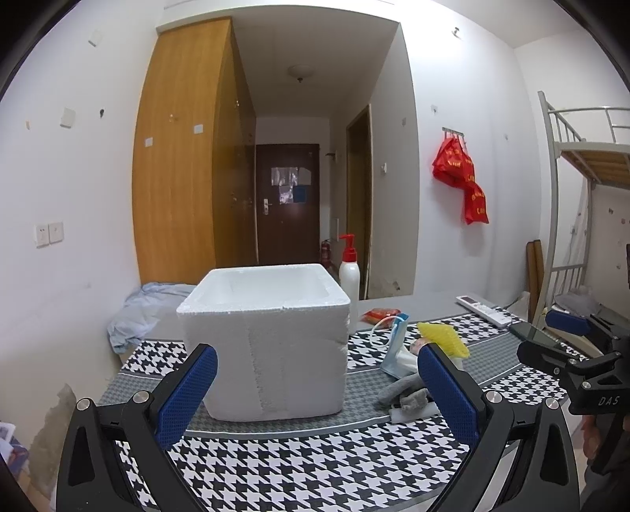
* **the surface at (x=325, y=142) camera depth:** 3.58m
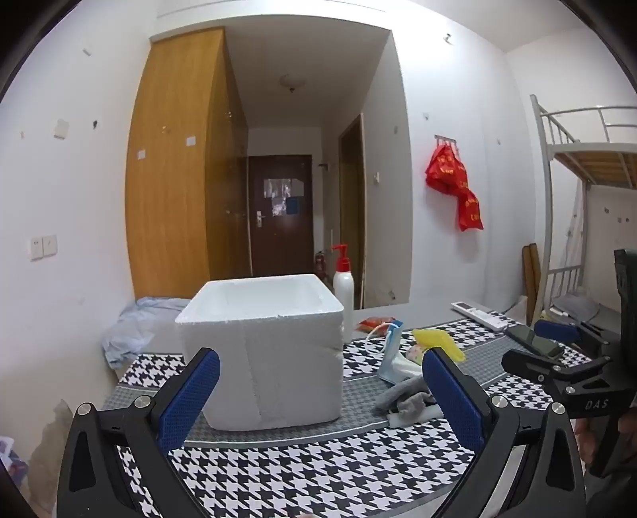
* **the surface at (x=485, y=257) camera depth:** 1.62m
